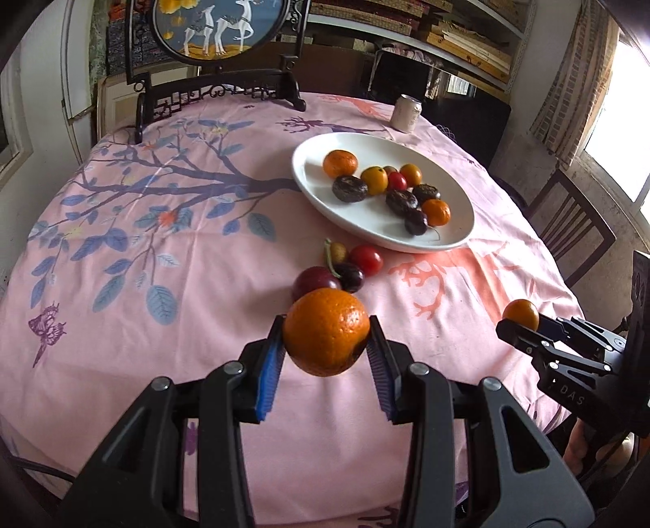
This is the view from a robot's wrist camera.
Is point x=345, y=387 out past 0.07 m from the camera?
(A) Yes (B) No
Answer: (A) Yes
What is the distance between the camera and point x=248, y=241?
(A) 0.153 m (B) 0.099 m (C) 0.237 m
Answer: (C) 0.237 m
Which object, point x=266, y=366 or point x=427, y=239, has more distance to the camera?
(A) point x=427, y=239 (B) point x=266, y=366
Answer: (A) point x=427, y=239
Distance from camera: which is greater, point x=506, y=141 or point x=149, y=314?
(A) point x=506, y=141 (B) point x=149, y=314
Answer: (A) point x=506, y=141
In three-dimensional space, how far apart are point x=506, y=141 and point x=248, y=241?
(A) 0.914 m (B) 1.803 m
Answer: (B) 1.803 m
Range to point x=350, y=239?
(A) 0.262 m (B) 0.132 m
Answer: (A) 0.262 m
